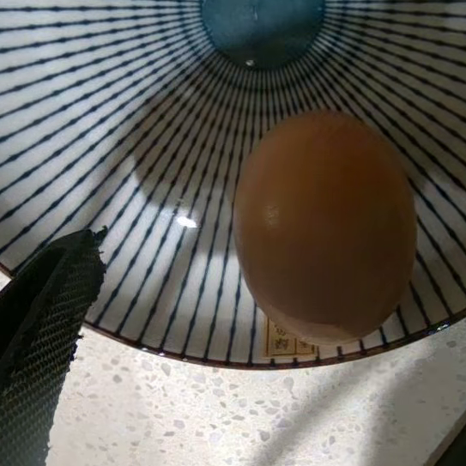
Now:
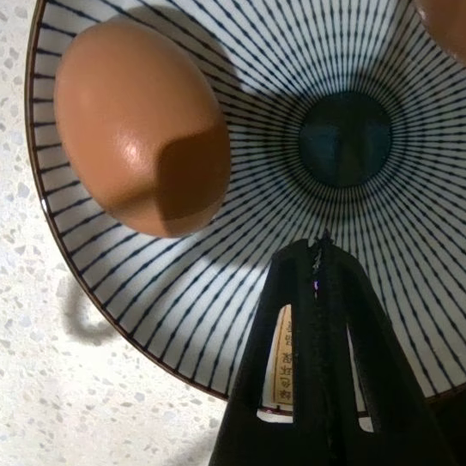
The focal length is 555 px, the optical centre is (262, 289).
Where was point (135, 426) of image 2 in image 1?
[186, 452]
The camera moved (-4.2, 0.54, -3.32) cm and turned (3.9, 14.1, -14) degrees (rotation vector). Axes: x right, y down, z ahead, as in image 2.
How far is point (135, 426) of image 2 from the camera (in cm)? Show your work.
Match in image 1: (186, 452)
Lens distortion: small
With the camera's turn undone = (186, 452) rotated by (-3.9, -14.1, 14) degrees = (-11, 465)
Parallax in x = -11 − 135 = -146 px
Pixels from centre = -11 − 262 = -273 px
Depth = (focal length × move right − pixels from centre × move ahead) / parallax = (555 × (-4.2) − (-273) × (-3.32)) / (-146) = (-2331 − 906.36) / (-146) = -3237.36 / (-146) = 22.2 cm
